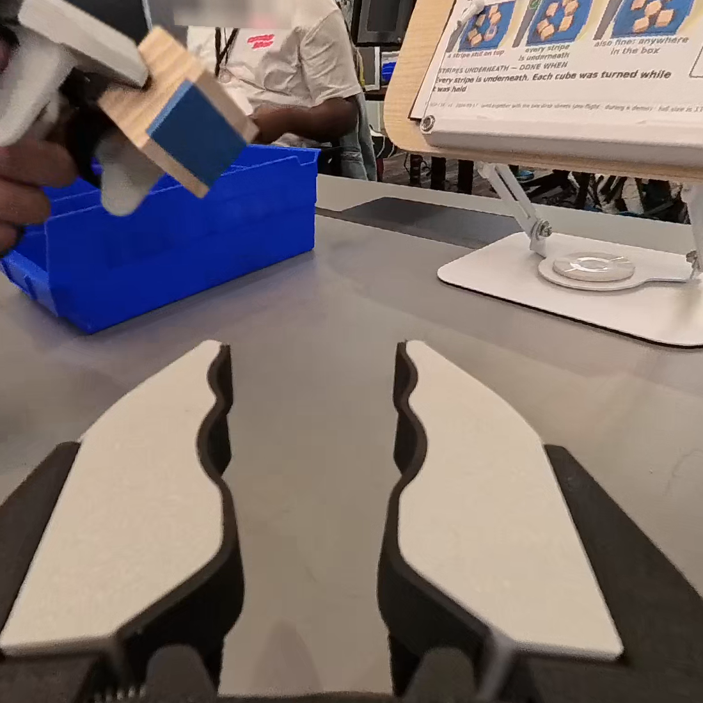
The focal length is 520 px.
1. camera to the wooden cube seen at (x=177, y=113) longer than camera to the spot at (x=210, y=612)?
yes
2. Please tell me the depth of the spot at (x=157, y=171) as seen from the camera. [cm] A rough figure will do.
Its depth is about 26 centimeters.
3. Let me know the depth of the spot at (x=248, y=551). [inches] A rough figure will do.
Somewhere near 9 inches.
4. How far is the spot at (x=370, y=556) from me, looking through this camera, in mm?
The camera is 220 millimeters from the spot at (x=370, y=556).
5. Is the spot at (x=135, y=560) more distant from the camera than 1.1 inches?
yes
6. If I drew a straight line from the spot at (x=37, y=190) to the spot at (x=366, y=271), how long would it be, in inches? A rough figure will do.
roughly 12 inches
